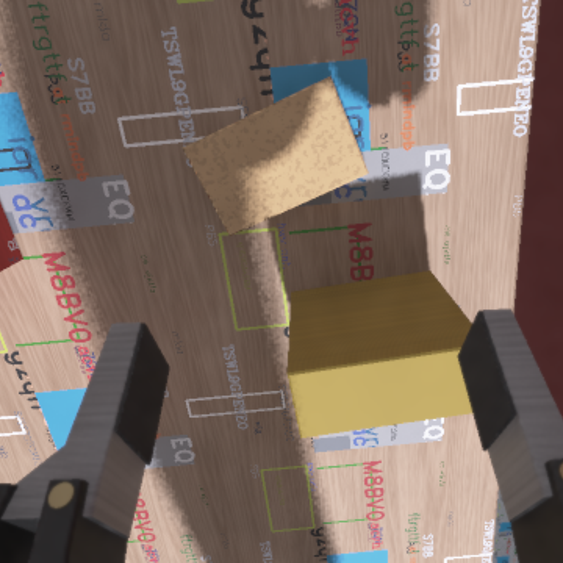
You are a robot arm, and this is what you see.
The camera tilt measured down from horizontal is 68°.
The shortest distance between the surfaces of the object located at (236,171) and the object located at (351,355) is 0.042 meters.
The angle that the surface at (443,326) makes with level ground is 90°.
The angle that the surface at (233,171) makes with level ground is 0°.
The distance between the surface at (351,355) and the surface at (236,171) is 0.097 meters.
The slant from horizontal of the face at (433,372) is 0°.
